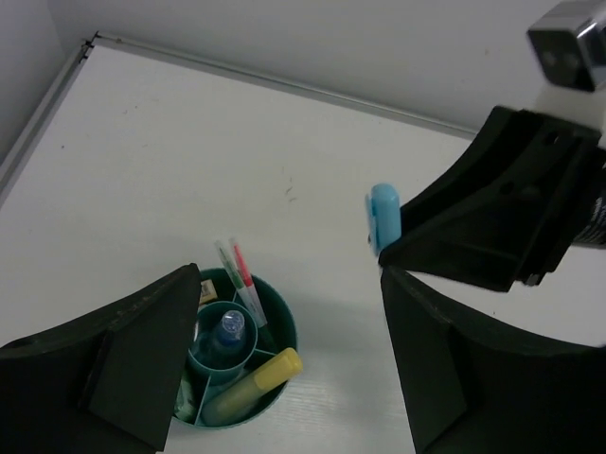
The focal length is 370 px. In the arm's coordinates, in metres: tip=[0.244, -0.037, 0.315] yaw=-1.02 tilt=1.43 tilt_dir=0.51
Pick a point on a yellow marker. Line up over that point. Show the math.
Yellow marker: pixel (220, 411)
Going straight down, the gripper lands at: (234, 371)
Gap right in the picture ≈ -0.006 m
Gap up in the picture ≈ -0.028 m
Picture right, in the arm's axes = (cos(yaw), sin(yaw)) = (cos(-1.02), sin(-1.02)) = (0.523, -0.852)
Picture up, in the arm's axes = (-sin(yaw), cos(yaw)) = (0.852, 0.523)
Move = gap right × picture right + gap up × picture up = -0.006 × (0.523, -0.852) + (-0.028) × (0.852, 0.523) = (-0.027, -0.010) m
New position = tip + move = (0.244, -0.037) + (-0.027, -0.010) = (0.217, -0.047) m
Length of the move = √((-0.027)² + (-0.010)²) = 0.029 m
Lined up already (within 0.02 m)? 0.029 ≥ 0.02, so no
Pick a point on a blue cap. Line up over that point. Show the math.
Blue cap: pixel (230, 330)
Going straight down, the gripper lands at: (234, 371)
Gap right in the picture ≈ -0.009 m
Gap up in the picture ≈ 0.023 m
Picture right, in the arm's axes = (cos(yaw), sin(yaw)) = (cos(-1.02), sin(-1.02)) = (0.523, -0.852)
Picture up, in the arm's axes = (-sin(yaw), cos(yaw)) = (0.852, 0.523)
Move = gap right × picture right + gap up × picture up = -0.009 × (0.523, -0.852) + 0.023 × (0.852, 0.523) = (0.015, 0.020) m
New position = tip + move = (0.244, -0.037) + (0.015, 0.020) = (0.259, -0.017) m
Length of the move = √(0.015² + 0.020²) = 0.025 m
Lined up already (within 0.02 m)? 0.025 ≥ 0.02, so no
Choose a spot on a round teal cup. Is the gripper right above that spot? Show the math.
Round teal cup: pixel (209, 382)
Going straight down, the gripper lands at: (234, 371)
Gap right in the picture ≈ -0.019 m
Gap up in the picture ≈ -0.006 m
Picture right, in the arm's axes = (cos(yaw), sin(yaw)) = (cos(-1.02), sin(-1.02)) = (0.523, -0.852)
Picture up, in the arm's axes = (-sin(yaw), cos(yaw)) = (0.852, 0.523)
Move = gap right × picture right + gap up × picture up = -0.019 × (0.523, -0.852) + (-0.006) × (0.852, 0.523) = (-0.015, 0.013) m
New position = tip + move = (0.244, -0.037) + (-0.015, 0.013) = (0.229, -0.024) m
Length of the move = √((-0.015)² + 0.013²) = 0.01985 m
Lined up (within 0.02 m)? 0.01985 < 0.02, so yes
